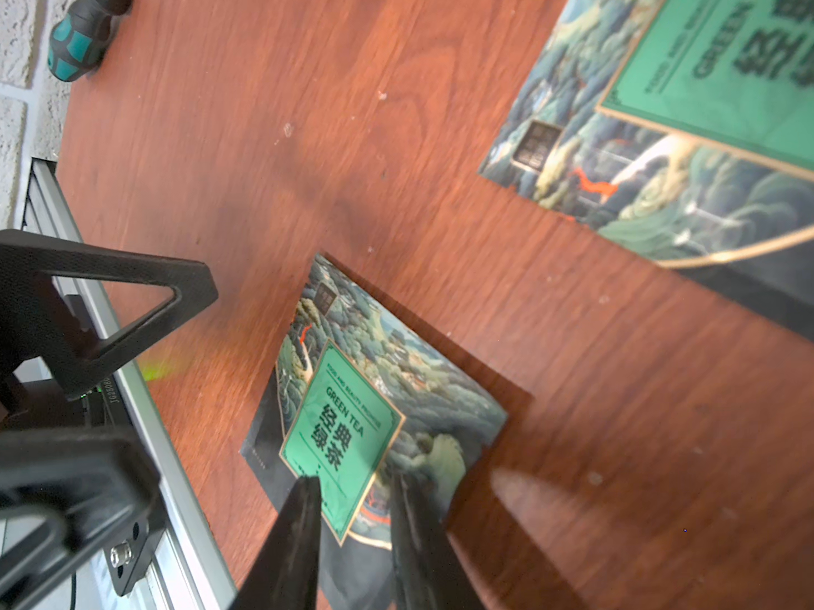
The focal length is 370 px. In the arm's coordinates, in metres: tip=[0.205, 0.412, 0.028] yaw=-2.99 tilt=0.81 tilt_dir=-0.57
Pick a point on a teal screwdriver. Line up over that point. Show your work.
Teal screwdriver: pixel (81, 34)
Where the gripper would land: (359, 499)
Error right in the image ~ -0.249 m
Error up in the image ~ 0.218 m
Image right, in the arm's axes = (cos(yaw), sin(yaw)) = (cos(-2.99), sin(-2.99)) = (-0.989, -0.151)
Image up, in the arm's axes = (-sin(yaw), cos(yaw)) = (0.151, -0.989)
Move = error right * image right + error up * image up = -0.249 * (-0.989, -0.151) + 0.218 * (0.151, -0.989) = (0.279, -0.178) m
Goal = tip + move = (0.205, 0.412) + (0.279, -0.178) = (0.484, 0.234) m
Distance to move = sqrt(0.279**2 + (-0.178)**2) = 0.331 m
Already lined up (within 0.02 m)? 0.331 >= 0.02, so no
